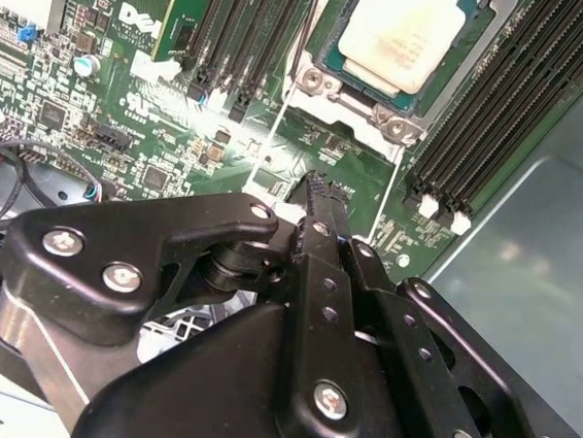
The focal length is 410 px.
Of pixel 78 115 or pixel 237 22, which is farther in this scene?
pixel 78 115

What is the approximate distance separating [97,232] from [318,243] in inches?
2.45

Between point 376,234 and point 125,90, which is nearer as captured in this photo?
point 125,90

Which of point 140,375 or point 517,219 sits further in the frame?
point 517,219

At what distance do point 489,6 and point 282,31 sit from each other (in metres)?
0.09

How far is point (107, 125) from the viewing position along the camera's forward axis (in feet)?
0.68

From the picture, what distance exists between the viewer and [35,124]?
0.686ft

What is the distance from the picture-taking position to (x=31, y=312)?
6.5 centimetres

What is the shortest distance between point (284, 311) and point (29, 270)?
46mm

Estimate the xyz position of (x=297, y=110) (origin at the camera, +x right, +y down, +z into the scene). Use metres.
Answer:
(0.003, -0.053, 0.201)

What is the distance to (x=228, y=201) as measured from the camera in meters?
0.11

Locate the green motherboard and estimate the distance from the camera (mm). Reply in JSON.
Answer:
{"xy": [168, 134], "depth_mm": 209}

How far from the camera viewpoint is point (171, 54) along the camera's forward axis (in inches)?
6.63

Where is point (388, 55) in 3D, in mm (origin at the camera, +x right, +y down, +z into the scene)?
(42, -71, 179)

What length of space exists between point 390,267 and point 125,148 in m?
0.16

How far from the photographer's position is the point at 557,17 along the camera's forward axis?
0.574 ft

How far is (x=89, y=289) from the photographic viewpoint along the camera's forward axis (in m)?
0.06

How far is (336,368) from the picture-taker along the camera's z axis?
0.07 meters
